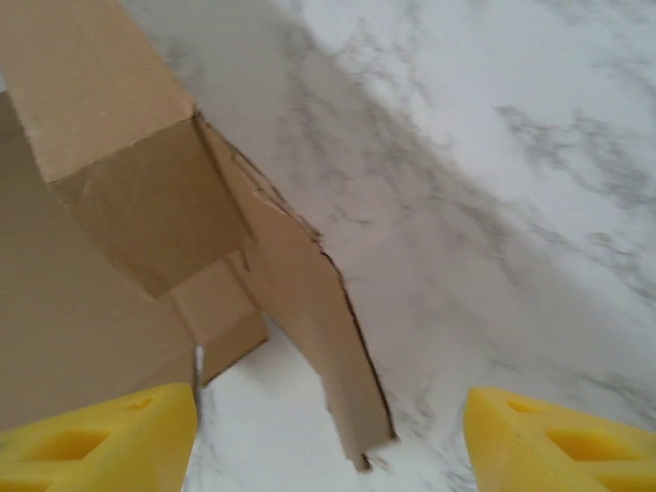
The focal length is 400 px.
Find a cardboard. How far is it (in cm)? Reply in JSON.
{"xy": [106, 115], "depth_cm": 12.3}
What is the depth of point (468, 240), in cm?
26.6
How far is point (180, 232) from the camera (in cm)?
13.7
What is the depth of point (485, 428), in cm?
8.2
